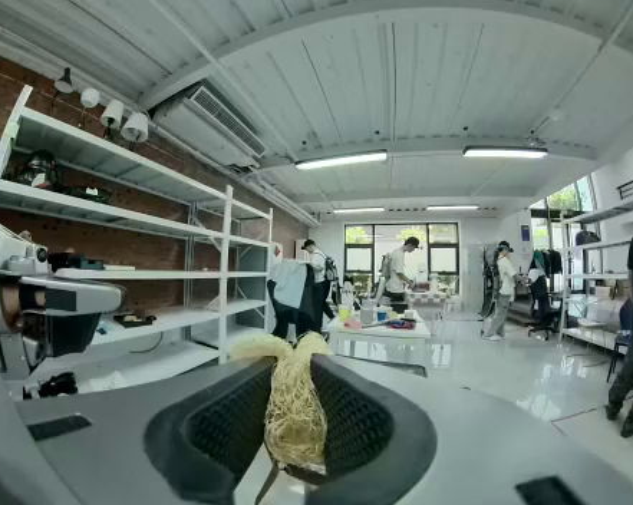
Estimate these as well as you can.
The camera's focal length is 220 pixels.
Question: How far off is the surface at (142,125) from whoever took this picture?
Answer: 123.8 centimeters from the camera.

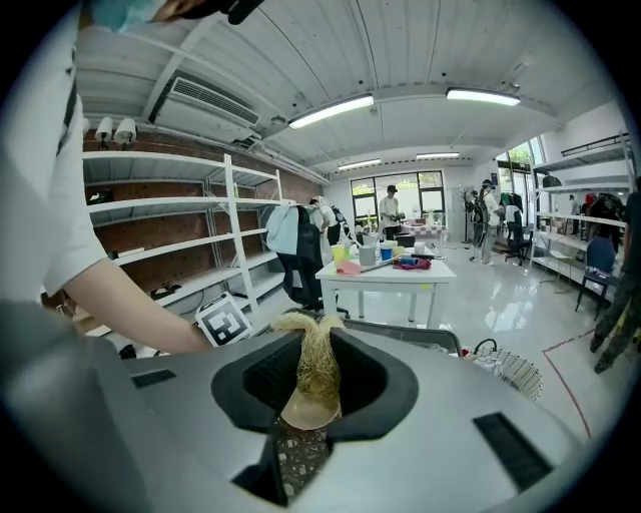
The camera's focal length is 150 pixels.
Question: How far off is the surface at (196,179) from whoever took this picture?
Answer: 163.3 centimeters from the camera.

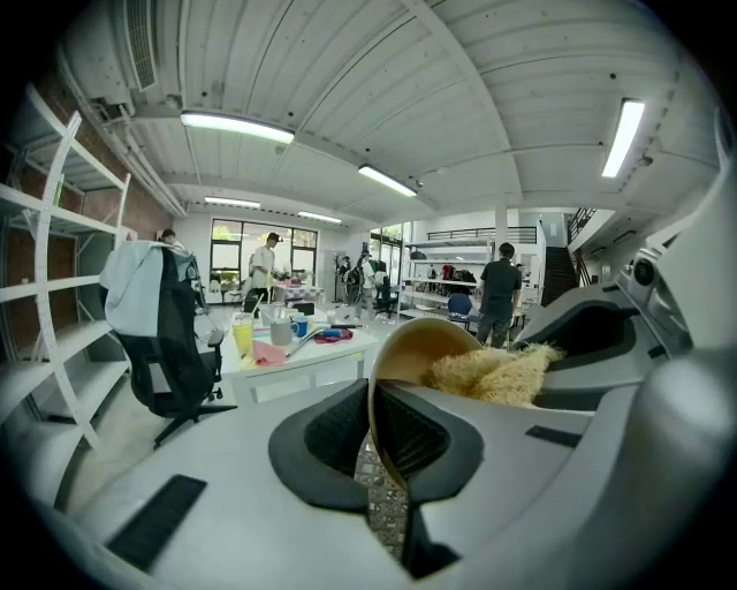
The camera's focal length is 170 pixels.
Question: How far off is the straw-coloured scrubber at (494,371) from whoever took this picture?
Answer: 9.3 centimeters from the camera.

